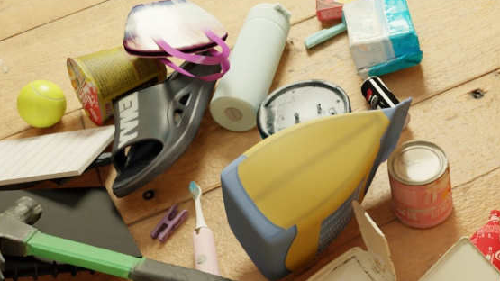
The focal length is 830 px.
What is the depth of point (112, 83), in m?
1.087
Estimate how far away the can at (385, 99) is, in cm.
103.7
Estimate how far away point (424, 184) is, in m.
0.870
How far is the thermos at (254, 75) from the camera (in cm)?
111.9
